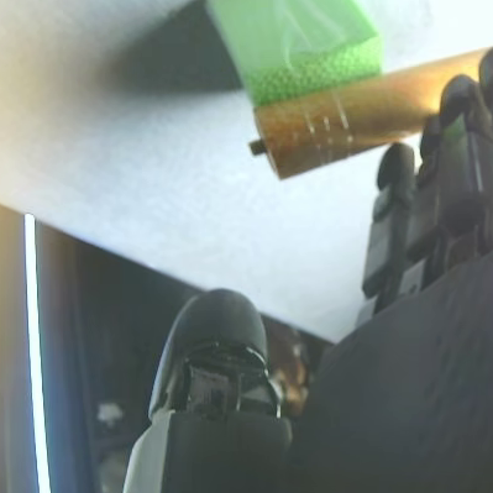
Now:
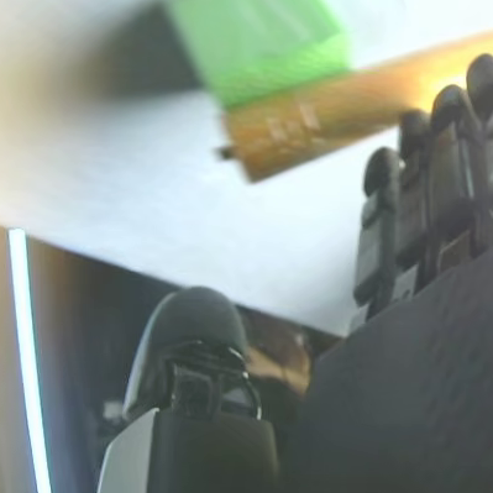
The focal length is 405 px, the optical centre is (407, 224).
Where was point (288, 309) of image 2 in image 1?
[295, 315]
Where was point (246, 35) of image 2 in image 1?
[286, 35]
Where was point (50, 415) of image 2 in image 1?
[53, 411]
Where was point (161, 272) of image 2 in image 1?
[176, 270]
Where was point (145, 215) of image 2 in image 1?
[166, 212]
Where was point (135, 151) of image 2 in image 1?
[163, 147]
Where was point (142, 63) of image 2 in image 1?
[178, 61]
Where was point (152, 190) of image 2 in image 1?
[176, 187]
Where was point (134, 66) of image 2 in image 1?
[169, 63]
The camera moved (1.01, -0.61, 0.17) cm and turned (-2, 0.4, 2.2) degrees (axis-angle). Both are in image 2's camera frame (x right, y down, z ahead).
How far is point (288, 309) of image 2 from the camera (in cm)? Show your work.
Match in image 1: (295, 315)
Lens distortion: small
Corrected for the turn = (295, 315) rotated by (2, -0.4, -2.2) degrees = (296, 305)
Disparity in x = 296 - 288 = 8 px, too small to triangulate
Depth by eye ≈ 48.9 cm
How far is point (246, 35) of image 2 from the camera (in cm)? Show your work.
Match in image 1: (286, 35)
Lens distortion: small
Corrected for the turn = (286, 35) rotated by (2, -0.4, -2.2) degrees = (273, 22)
Disparity in x = 273 - 246 = 27 px
Pixels from centre = 273 - 407 = -134 px
Depth = (focal length * move right - pixels from centre * move ahead) / disparity = (405 * 1.01 - (-134) * 0.17) / 27 = (409.05 - (-22.78)) / 27 = 431.83 / 27 = 16.0 cm
